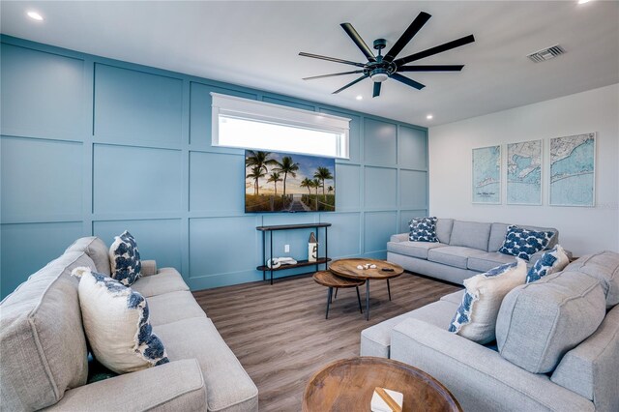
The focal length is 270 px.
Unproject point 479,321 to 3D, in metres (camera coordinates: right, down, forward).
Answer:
(0.86, 0.59, 1.36)

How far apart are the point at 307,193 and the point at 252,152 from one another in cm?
111

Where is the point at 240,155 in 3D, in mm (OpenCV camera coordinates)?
(-1028, -755, 3982)

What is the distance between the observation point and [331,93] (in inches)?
164

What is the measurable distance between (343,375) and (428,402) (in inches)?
13.6

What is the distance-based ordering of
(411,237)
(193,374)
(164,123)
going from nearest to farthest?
(193,374), (164,123), (411,237)

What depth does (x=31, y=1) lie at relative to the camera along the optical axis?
2252mm

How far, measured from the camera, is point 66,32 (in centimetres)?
268

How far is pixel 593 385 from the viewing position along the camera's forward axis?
101 centimetres

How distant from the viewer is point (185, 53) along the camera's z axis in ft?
10.1

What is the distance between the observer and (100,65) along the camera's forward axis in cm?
314

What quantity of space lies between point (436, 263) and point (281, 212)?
8.50ft

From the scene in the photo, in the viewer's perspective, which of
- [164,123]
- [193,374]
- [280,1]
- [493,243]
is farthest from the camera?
[493,243]

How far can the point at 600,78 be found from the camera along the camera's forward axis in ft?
11.8

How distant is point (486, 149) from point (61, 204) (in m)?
6.59

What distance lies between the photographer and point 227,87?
385 centimetres

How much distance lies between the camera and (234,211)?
396cm

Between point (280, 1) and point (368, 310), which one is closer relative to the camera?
point (280, 1)

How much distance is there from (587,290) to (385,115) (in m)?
4.65

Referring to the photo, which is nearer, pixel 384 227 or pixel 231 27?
pixel 231 27

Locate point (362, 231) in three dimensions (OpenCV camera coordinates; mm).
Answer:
(1026, 499, 5215)

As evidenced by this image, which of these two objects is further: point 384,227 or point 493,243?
point 384,227

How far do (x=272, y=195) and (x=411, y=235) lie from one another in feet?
9.02
